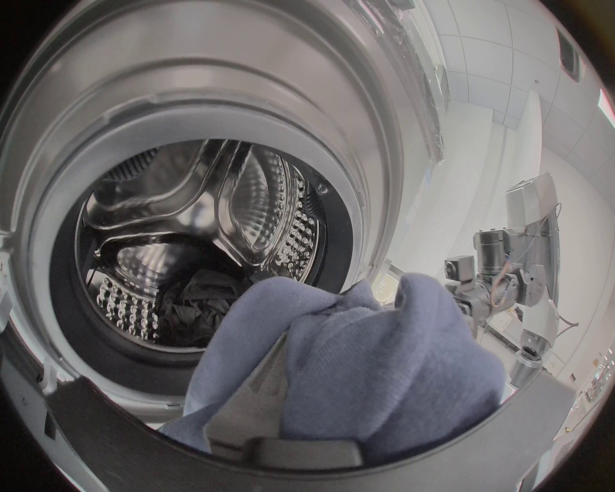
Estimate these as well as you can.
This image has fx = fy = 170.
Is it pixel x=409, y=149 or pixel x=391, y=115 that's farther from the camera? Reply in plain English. The more distant is pixel x=409, y=149.
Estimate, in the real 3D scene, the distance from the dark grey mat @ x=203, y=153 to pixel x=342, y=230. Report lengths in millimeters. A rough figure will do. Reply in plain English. The camera can't see the dark grey mat from here.
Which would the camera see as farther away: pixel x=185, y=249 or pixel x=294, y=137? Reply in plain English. Pixel x=185, y=249 is farther.
